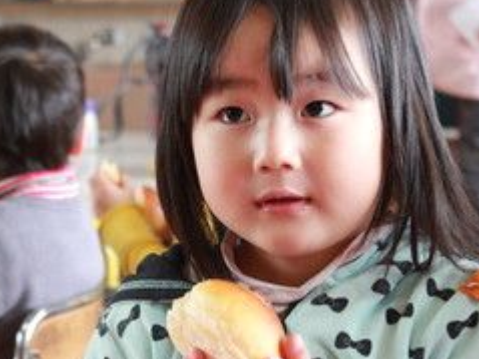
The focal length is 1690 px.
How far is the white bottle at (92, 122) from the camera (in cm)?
459.6
